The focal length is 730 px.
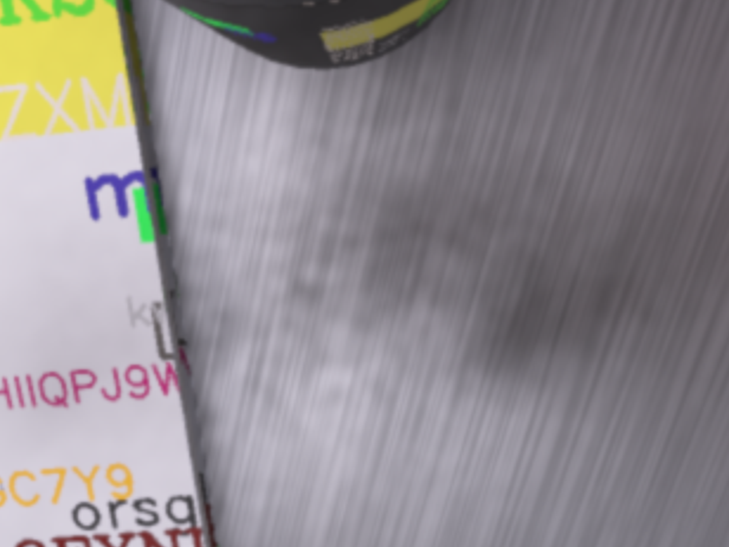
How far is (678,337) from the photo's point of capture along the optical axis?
0.468 ft

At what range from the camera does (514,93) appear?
13.4cm

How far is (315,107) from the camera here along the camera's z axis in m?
0.134

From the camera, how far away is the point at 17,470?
137 millimetres

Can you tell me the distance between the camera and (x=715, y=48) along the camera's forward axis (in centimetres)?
13.2

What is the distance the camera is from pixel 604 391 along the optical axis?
14.5cm

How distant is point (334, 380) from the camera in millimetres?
144
